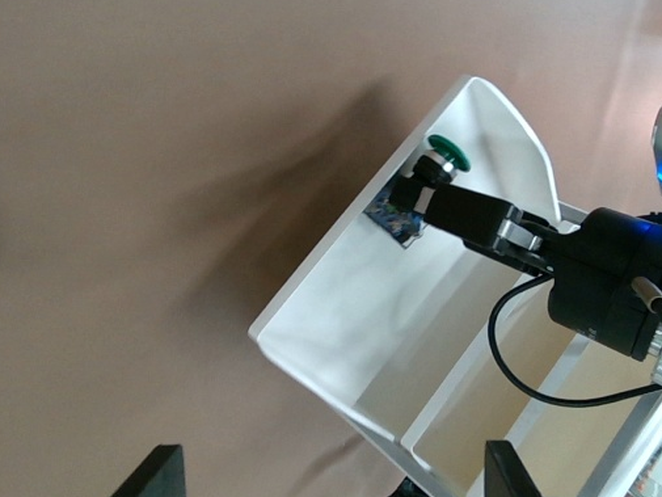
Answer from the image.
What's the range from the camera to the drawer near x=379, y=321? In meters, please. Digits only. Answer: 0.449
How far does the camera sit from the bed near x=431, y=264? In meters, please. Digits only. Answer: bed not visible
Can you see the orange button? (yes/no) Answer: no
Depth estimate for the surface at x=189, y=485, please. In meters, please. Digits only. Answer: 0.500
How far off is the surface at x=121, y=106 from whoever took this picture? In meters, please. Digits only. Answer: 0.308
